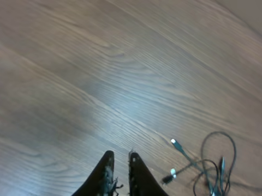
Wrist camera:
Roughly how far is the spot at (x=107, y=67) from the spot at (x=202, y=74) in the actual scene (cm)? 24.1 cm
Estimate how far the spot at (x=243, y=99) lies from the spot at (x=97, y=101) in the physical scene. (in cm) 38.7 cm
Tell me how far it is between the spot at (x=41, y=162) and the spot at (x=124, y=63). (in cm) 28.1 cm
Who is nearer to the camera, the spot at (x=107, y=67) or the spot at (x=243, y=99)? The spot at (x=107, y=67)
Find the depth of the spot at (x=41, y=162). (in cm) 36.7 cm
For this image, determine the depth of the spot at (x=202, y=74). (in cm) 45.7 cm
Which is closer: the spot at (x=255, y=23), the spot at (x=124, y=63)? The spot at (x=124, y=63)
Checking: how far is the spot at (x=97, y=101) from my camera right now (cm)? 39.6 cm
